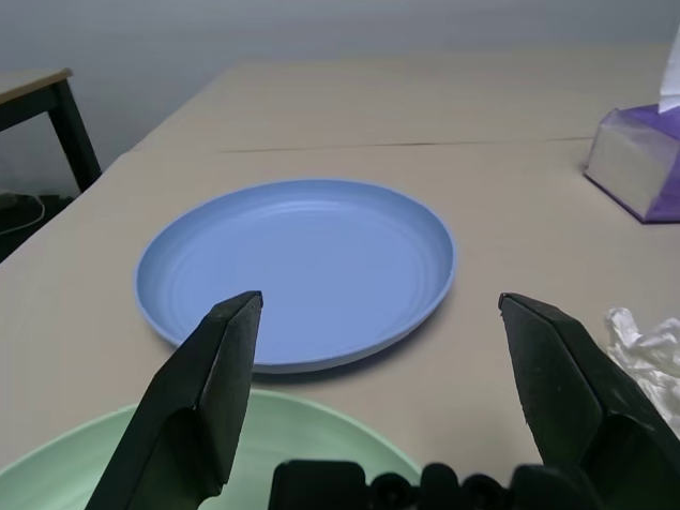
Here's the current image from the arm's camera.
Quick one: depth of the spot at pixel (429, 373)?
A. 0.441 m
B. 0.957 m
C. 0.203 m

C

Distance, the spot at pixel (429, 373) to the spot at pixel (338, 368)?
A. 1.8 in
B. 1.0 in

A

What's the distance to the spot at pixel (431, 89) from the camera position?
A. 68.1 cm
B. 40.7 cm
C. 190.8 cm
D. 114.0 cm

A

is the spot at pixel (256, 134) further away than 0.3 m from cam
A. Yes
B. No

A

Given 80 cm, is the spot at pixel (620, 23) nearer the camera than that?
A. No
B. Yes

A

